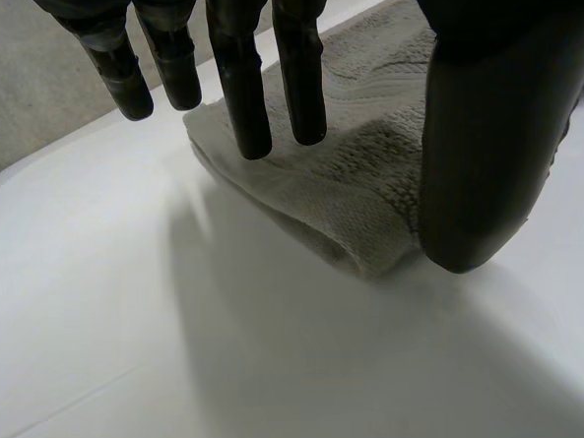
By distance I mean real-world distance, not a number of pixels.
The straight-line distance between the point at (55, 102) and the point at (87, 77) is 5.9 cm.
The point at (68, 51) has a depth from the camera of 54.0 cm.
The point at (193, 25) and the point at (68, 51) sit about 17.6 cm from each other.
